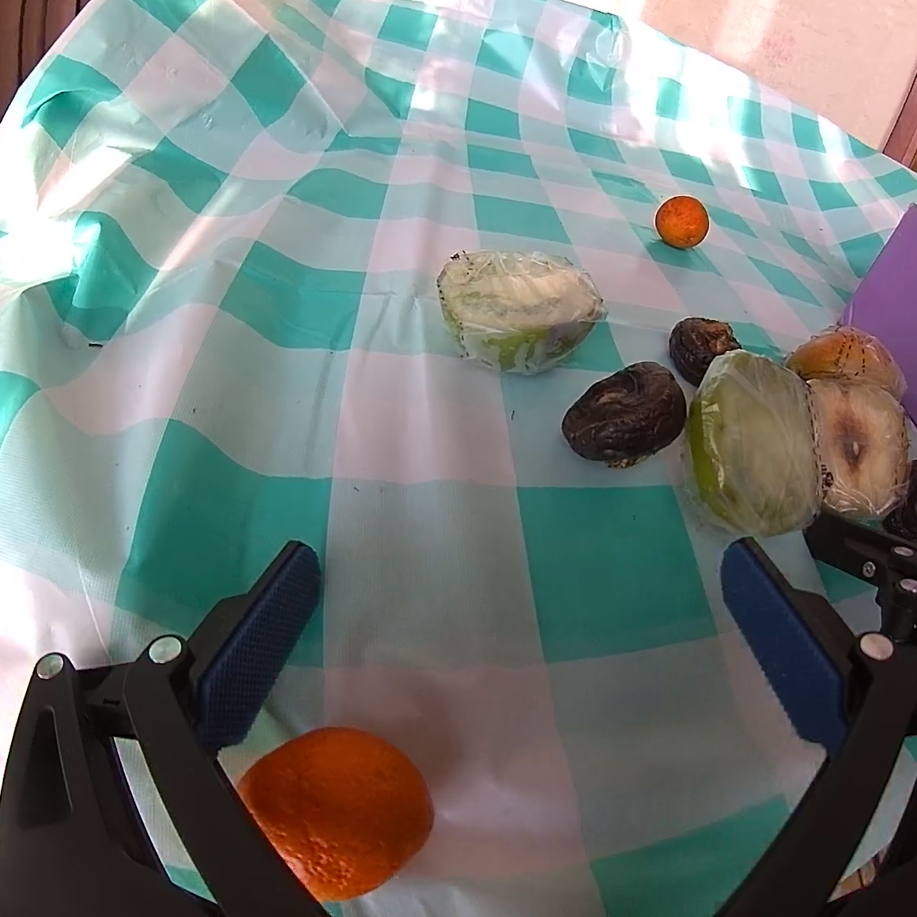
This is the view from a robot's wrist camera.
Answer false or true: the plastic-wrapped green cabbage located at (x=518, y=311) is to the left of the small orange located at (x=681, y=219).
true
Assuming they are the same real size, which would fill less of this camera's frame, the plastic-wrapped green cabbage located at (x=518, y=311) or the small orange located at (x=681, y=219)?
the small orange
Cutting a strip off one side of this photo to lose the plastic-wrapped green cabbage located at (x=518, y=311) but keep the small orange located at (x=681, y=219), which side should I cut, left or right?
left
